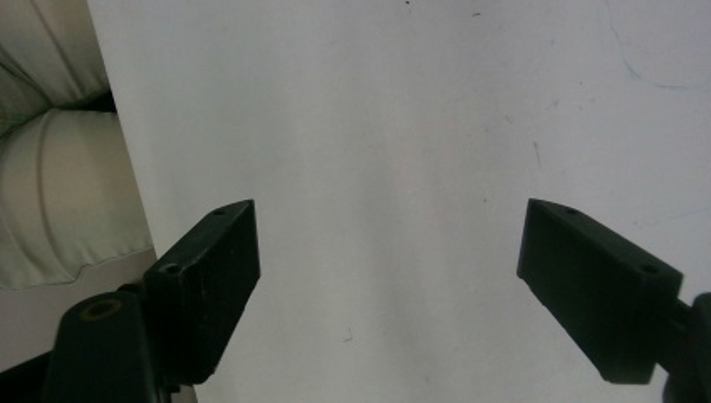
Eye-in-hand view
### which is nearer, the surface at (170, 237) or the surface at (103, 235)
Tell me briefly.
The surface at (170, 237), it seems.

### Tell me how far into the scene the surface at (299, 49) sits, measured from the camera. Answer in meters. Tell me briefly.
Maybe 0.217m.

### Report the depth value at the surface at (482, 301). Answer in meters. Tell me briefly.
0.219m.

